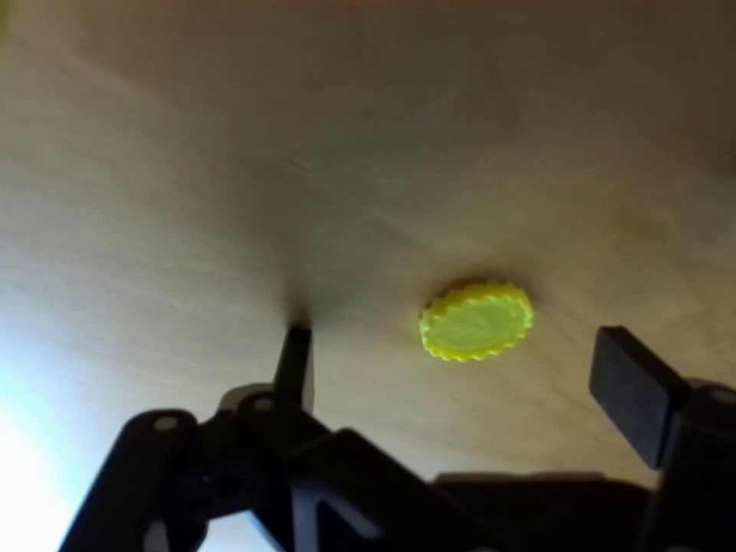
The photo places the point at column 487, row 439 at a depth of 9.3 in.
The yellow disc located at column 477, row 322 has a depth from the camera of 5.9 in.
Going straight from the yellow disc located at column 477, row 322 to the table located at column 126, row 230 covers 3.5 in.
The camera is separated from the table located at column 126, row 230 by 4.6 in.
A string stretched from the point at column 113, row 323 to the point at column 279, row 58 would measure 3.3 in.
